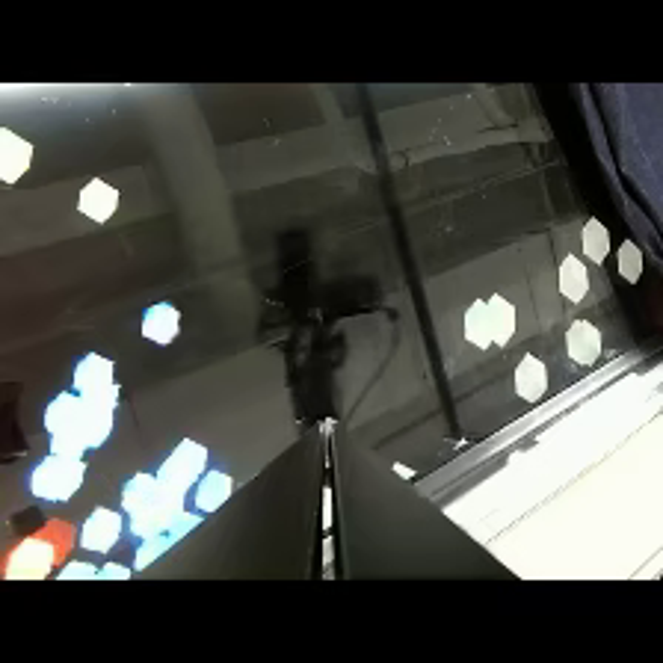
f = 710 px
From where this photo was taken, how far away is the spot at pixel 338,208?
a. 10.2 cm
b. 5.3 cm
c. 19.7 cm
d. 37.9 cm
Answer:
d
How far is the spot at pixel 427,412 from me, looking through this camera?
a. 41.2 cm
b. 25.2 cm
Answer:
a
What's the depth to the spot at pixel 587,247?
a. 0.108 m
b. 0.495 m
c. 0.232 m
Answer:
b
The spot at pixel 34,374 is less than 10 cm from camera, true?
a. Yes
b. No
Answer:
b
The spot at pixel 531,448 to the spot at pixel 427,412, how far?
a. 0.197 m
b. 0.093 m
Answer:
b
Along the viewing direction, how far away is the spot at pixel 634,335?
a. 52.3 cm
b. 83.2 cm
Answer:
a
